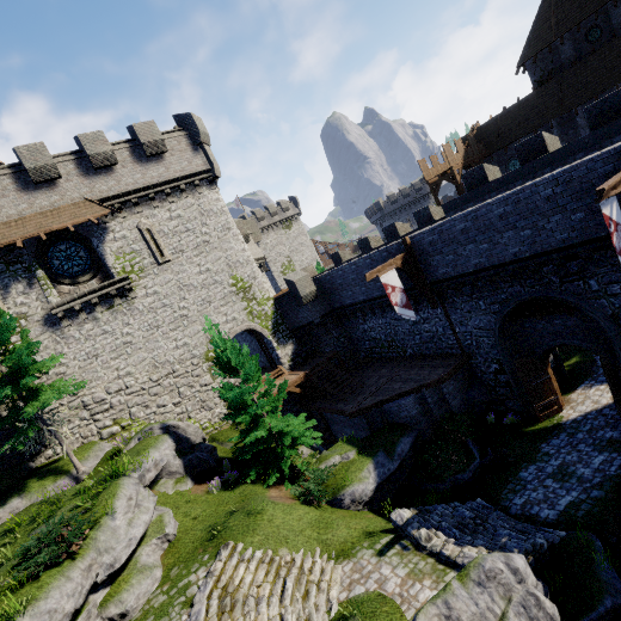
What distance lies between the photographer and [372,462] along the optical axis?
16.1 m

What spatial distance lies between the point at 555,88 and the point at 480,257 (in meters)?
27.7

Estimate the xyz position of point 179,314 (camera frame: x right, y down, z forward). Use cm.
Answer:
(-797, 32, 2387)

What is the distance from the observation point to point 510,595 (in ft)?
27.9

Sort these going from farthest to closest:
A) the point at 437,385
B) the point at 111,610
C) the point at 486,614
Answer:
the point at 437,385
the point at 111,610
the point at 486,614

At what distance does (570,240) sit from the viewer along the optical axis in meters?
13.7

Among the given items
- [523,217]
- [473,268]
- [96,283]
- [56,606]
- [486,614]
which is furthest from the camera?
[96,283]

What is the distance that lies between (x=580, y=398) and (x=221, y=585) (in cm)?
1833

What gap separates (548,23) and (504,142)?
9.74 meters

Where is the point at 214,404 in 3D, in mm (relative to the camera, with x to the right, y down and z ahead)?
(-5854, 5806, 23463)

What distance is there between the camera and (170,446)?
17508 mm

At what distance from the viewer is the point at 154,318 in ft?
76.0

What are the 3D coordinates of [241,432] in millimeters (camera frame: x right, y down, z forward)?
(-3038, 5507, 16959)

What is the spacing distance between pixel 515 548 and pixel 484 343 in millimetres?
10683

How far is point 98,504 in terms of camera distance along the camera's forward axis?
43.5 ft

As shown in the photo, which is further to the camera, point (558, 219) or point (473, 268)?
point (473, 268)

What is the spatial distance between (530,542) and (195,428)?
1535 cm

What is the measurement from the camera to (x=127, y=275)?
22255mm

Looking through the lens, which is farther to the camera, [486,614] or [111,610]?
[111,610]

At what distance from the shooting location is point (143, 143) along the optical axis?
23.5 metres

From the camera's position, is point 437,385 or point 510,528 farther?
point 437,385

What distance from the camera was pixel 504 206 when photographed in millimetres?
15013

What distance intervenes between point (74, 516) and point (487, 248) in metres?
18.1
